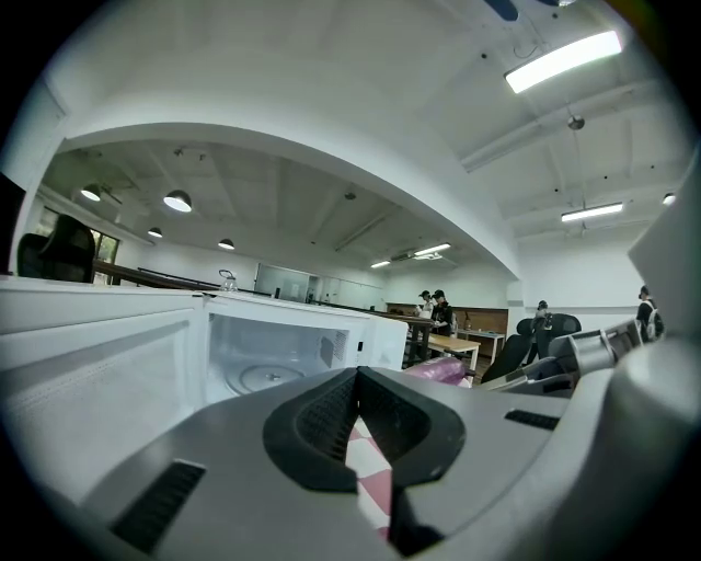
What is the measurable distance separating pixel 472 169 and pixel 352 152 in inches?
84.81

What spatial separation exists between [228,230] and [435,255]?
641.5cm

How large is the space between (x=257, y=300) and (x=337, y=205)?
13.269 ft

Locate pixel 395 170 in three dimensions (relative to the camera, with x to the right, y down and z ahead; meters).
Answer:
(0.421, -1.133, 1.445)

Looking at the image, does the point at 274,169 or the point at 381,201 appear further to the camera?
the point at 381,201

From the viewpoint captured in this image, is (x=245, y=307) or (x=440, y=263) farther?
(x=440, y=263)

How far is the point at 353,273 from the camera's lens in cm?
589.6

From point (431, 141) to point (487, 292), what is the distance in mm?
3834

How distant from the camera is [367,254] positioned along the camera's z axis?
6009mm

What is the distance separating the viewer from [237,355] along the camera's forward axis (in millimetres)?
439

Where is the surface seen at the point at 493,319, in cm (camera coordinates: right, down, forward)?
(358.8, 93.3, 347.1)

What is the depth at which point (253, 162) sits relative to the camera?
249.8 cm

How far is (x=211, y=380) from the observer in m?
0.262

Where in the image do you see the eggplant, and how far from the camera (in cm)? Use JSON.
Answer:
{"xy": [438, 370], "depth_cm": 16.5}

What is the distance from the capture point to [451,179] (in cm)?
191.9

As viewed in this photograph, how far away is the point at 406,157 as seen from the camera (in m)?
1.560

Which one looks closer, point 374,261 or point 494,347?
point 494,347

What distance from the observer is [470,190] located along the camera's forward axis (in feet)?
7.003
